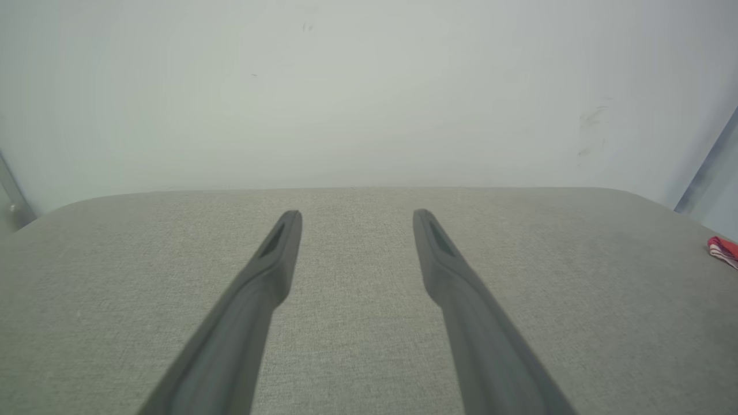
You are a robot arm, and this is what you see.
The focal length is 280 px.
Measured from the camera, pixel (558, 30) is 61.8 cm away.
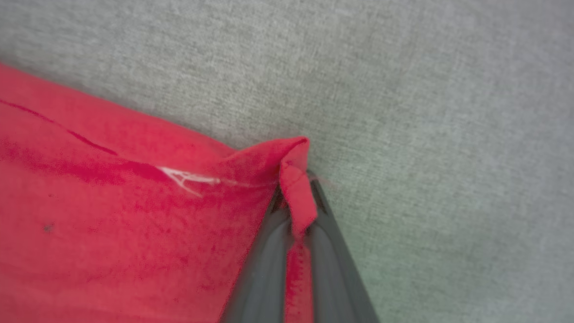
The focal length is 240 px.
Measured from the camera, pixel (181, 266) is 9.1 cm away.
